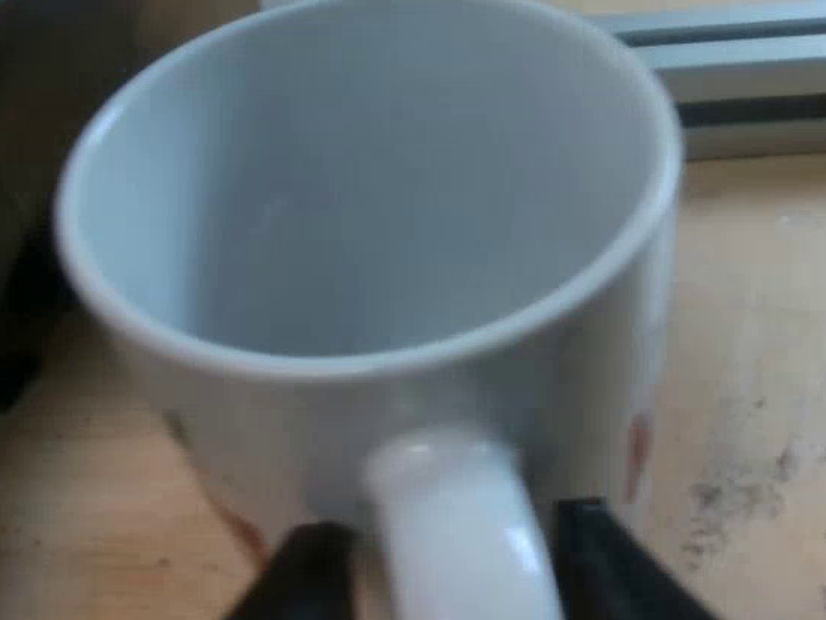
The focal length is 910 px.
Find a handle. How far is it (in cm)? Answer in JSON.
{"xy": [463, 578], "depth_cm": 9.4}
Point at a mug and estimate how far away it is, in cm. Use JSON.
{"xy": [370, 225], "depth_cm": 17.2}
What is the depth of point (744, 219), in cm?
24.4
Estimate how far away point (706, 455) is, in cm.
19.8
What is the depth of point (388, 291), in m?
0.181
